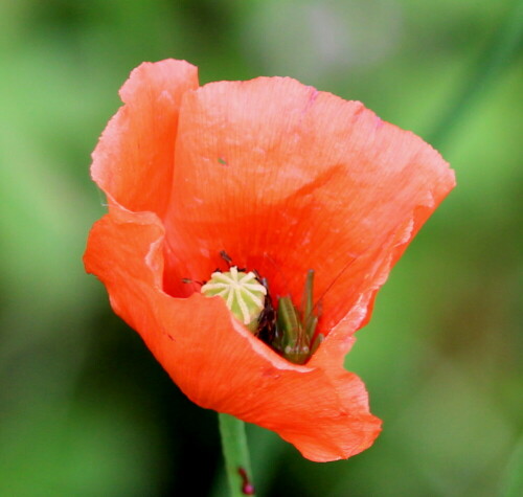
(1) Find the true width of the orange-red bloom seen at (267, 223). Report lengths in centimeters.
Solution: Around 5.2 cm
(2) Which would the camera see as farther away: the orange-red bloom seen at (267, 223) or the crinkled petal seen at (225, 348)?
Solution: The orange-red bloom
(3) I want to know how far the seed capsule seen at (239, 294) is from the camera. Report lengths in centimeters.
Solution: Around 20.3 cm
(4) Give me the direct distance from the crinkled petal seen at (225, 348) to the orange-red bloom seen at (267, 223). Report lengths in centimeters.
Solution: Around 4.2 cm
